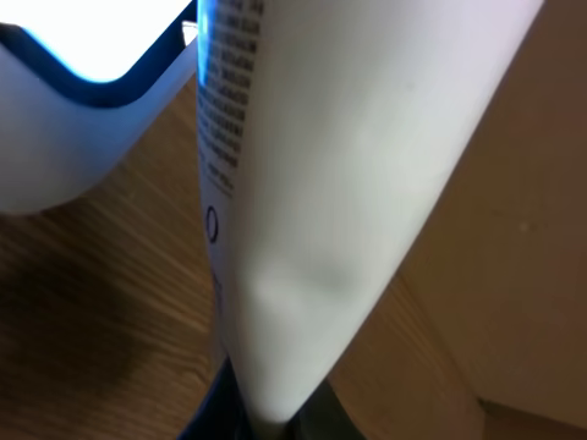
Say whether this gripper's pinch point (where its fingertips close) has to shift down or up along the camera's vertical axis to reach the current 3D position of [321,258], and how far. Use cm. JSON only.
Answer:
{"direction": "up", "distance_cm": 2.8}

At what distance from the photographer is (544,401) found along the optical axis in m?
0.54

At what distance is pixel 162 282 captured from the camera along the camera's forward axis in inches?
7.02

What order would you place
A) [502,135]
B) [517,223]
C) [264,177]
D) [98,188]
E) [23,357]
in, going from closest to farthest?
[264,177] → [23,357] → [98,188] → [502,135] → [517,223]

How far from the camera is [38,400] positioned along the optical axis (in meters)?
0.14

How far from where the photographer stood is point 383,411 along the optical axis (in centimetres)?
35.7

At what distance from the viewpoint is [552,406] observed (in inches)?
21.68

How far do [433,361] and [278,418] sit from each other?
43.7 cm

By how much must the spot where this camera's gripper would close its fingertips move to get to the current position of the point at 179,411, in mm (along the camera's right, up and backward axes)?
(-49, -57, -92)

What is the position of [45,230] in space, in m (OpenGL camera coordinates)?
(-0.091, -0.004, -0.139)

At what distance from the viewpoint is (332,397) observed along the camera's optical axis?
6.7cm

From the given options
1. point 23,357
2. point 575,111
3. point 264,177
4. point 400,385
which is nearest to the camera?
point 264,177

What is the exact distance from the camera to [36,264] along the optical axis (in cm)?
13.7

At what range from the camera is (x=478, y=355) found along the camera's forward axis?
1.637 feet

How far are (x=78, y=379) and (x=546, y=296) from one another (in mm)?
372

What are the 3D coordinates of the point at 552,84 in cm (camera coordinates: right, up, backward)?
(13.6, 7.1, -21.6)

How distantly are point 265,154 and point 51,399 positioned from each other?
0.14 metres

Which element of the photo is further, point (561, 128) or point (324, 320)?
point (561, 128)

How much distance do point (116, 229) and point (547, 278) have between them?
341 mm

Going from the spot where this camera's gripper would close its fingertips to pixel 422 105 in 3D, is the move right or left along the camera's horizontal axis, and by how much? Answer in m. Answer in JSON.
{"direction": "right", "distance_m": 0.024}

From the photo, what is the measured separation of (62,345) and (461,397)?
0.53 metres

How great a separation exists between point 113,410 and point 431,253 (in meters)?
0.29

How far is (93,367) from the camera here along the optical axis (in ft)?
0.50

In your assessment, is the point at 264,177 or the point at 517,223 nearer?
the point at 264,177

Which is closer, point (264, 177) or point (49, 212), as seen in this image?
point (264, 177)

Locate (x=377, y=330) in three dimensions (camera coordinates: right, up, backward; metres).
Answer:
(0.071, -0.095, -0.344)

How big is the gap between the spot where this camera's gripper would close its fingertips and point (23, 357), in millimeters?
99
